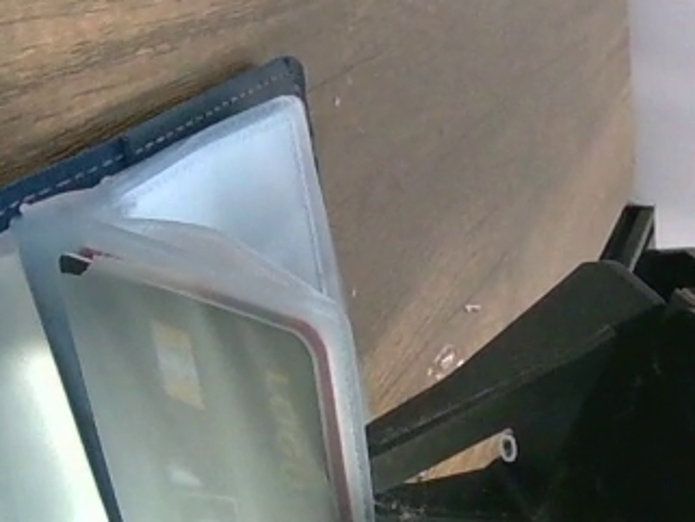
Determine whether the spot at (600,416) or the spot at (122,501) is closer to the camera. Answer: spot at (122,501)
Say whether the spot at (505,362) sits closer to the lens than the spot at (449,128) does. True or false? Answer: True
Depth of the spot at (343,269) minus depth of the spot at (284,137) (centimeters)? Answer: 5.5
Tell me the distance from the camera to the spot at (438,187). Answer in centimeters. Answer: 27.6
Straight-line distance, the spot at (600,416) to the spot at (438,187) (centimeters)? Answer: 12.4
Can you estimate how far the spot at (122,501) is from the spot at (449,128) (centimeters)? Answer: 18.5
